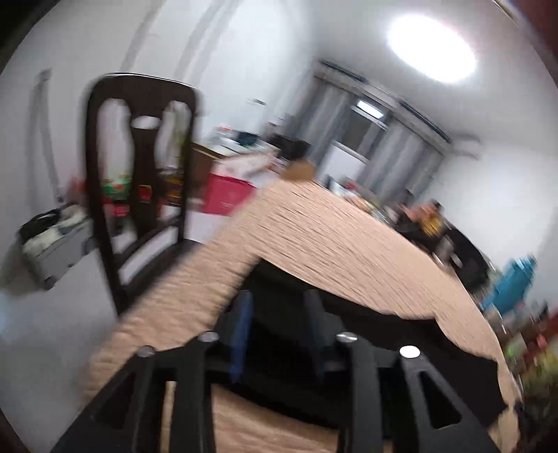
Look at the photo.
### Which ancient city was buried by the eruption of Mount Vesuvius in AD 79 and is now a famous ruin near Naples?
It was Pompeii, though nearby Herculaneum was buried too.

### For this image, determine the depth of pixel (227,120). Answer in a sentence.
I'd estimate 1.94 metres.

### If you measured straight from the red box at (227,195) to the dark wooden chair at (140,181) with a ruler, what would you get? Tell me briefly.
Looks like 1.32 metres.

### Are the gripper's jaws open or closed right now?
Open

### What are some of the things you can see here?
A chair, a covered surface, dark cloth, curtains, a window, a ceiling light and assorted clutter

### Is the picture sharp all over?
No, much of it looks soft or blurry, especially the background.

